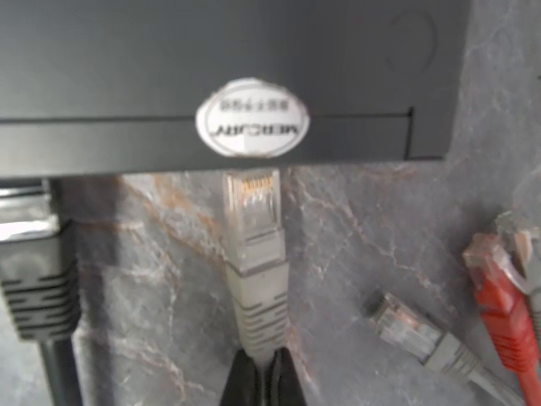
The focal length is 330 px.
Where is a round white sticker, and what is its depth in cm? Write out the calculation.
Position in the image: (252, 120)
Opposite edges: (196, 116), (309, 119)
Apparent size = sqrt((309 - 196)^2 + (119 - 116)^2) = 113 px
Actual size: about 2.0 cm
Depth = focal length * actual size / apparent size = 330 * 2.0 / 113 = 5.8 cm
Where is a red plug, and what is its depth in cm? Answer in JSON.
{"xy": [504, 312], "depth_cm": 10.1}
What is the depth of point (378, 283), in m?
0.104
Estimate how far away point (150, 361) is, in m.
0.092
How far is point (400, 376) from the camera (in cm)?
11.6
